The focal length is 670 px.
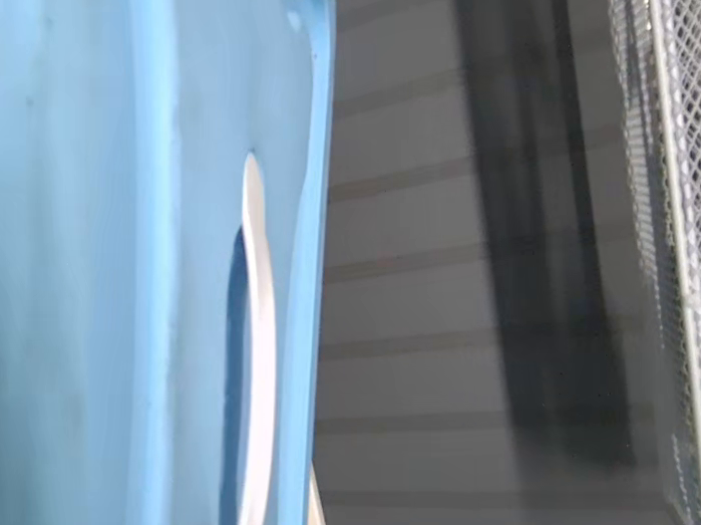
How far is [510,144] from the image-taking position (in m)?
0.517

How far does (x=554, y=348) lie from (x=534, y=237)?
2.83 inches

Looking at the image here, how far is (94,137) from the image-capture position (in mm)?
67

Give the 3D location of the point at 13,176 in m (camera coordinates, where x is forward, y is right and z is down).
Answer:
(0.053, -0.029, -0.007)

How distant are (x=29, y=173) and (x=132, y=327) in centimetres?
2.6

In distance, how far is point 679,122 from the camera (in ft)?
1.228

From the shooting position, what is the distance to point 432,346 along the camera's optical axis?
0.539 meters

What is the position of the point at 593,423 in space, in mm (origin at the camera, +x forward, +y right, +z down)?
(526, 150, 104)

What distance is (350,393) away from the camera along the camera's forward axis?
55.3cm

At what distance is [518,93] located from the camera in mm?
513

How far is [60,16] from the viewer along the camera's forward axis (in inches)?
2.36

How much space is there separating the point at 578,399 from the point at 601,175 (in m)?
0.140

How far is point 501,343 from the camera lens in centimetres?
53.1

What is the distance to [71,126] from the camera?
6.2 centimetres

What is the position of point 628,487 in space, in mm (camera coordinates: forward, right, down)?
(527, 171, 143)
